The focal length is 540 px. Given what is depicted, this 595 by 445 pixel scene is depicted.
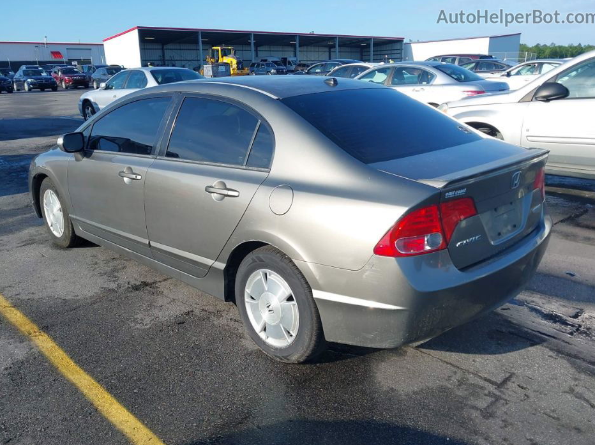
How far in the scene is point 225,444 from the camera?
2.54 metres

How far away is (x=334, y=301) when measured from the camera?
2.79 meters

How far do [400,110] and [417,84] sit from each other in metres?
8.13

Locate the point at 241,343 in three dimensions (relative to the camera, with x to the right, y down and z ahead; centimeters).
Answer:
(-36, 79, 350)

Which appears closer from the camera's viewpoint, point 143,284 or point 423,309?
point 423,309

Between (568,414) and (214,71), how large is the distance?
1308 inches

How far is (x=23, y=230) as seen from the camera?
609 centimetres

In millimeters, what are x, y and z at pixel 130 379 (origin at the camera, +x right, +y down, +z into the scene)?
(-959, 902, 3099)

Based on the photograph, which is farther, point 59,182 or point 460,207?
point 59,182

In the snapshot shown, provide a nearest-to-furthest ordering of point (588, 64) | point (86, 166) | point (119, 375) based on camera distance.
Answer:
1. point (119, 375)
2. point (86, 166)
3. point (588, 64)

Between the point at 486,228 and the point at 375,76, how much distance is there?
1019 centimetres

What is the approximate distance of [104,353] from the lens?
11.2ft

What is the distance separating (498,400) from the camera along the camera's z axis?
2.81 metres

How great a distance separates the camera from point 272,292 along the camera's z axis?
314cm

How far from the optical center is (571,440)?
2.49 m

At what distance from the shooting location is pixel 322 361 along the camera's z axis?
3.25m

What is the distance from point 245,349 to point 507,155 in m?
1.99

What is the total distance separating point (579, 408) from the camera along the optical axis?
2.73 m

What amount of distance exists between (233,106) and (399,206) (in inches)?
58.1

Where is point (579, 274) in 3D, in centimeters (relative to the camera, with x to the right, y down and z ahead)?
(234, 43, 449)

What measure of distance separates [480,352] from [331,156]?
1521mm

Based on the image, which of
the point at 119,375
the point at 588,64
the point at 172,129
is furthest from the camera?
the point at 588,64

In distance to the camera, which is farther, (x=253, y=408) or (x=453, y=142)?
(x=453, y=142)
